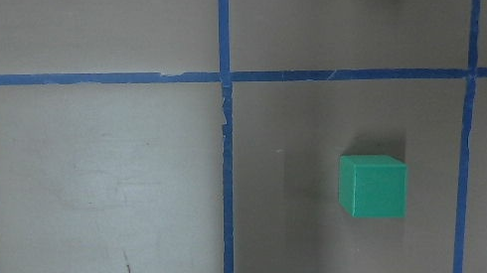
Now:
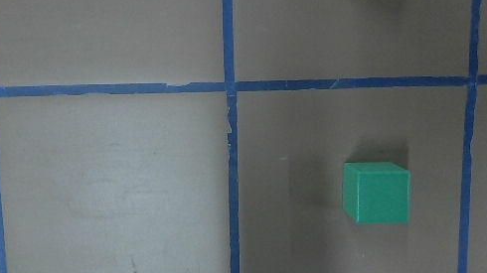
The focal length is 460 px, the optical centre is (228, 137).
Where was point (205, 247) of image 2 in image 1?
[198, 240]
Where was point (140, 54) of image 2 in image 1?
[134, 42]
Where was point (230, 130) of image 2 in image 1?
[225, 121]
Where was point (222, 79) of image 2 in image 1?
[217, 69]
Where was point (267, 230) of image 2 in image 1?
[262, 223]
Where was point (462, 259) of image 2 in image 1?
[458, 254]
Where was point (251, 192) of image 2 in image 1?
[246, 184]
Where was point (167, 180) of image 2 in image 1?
[160, 171]
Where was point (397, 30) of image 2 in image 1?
[395, 21]
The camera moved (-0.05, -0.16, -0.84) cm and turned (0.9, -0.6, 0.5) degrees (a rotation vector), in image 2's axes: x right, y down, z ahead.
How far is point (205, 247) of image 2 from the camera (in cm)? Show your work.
Same point in image 1: (198, 240)
Lens distortion: small
Without the rotation = (198, 240) rotated by (-0.9, 0.6, -0.5) degrees = (204, 248)
Shift in x = 204 - 205 = -1 px, too small to triangulate
Estimated depth ~ 47.8 cm
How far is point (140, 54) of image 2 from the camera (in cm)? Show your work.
Same point in image 1: (134, 42)
Lens distortion: small
Without the rotation = (134, 42) rotated by (-0.9, 0.6, -0.5) degrees = (139, 50)
Shift in y = 50 - 54 = -4 px, too small to triangulate
Estimated depth ~ 44.9 cm
